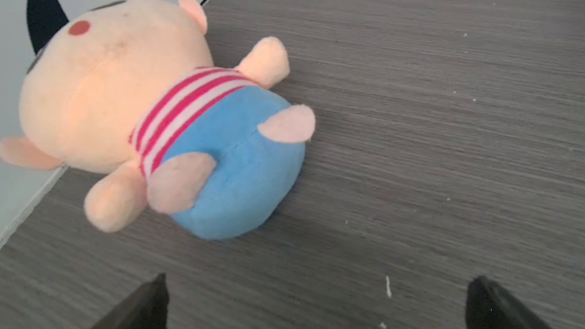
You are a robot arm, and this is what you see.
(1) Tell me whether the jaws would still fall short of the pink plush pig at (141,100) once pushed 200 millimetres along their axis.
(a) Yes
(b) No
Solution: b
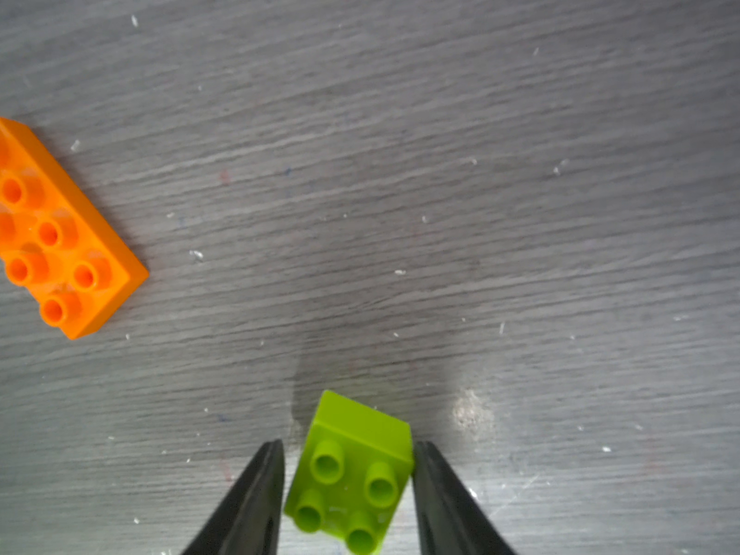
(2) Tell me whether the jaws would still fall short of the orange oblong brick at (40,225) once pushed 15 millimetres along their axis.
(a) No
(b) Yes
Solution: b
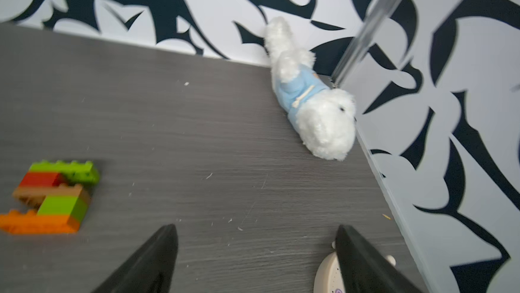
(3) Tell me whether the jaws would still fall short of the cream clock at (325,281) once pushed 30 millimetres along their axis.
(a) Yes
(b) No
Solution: a
